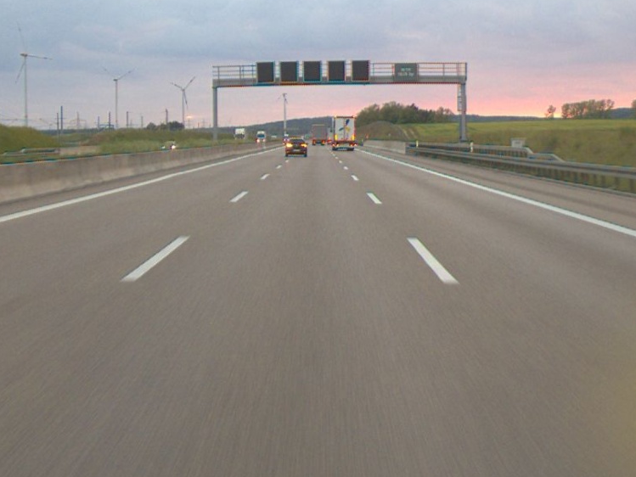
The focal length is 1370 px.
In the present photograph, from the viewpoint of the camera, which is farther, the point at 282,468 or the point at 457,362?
the point at 457,362

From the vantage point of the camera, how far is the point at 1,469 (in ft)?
20.9

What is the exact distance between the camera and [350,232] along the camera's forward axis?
22059 mm

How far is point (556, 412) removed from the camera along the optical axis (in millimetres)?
7759

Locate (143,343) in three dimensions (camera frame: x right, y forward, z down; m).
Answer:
(-1.29, 10.30, 0.74)

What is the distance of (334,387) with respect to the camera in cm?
850

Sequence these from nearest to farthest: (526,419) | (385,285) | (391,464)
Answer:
(391,464) < (526,419) < (385,285)

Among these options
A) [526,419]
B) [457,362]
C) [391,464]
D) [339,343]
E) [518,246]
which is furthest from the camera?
[518,246]

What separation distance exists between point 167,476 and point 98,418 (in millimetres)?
1397

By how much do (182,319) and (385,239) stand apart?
30.2ft

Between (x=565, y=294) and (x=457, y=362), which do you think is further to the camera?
(x=565, y=294)

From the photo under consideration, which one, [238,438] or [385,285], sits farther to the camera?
[385,285]

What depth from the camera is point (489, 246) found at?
19456mm

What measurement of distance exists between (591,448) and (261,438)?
5.45 feet

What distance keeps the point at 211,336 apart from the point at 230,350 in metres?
0.78

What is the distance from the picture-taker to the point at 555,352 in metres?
9.91

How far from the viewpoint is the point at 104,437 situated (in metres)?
7.05

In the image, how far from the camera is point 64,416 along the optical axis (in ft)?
24.9

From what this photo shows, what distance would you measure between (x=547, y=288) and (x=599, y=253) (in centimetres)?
472

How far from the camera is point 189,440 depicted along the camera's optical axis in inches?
277

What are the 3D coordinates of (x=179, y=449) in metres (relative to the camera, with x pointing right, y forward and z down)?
(-0.67, 6.80, 0.98)

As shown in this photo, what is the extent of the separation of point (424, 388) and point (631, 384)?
4.27ft

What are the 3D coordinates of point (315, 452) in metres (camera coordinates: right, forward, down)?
(-0.01, 6.75, 0.99)
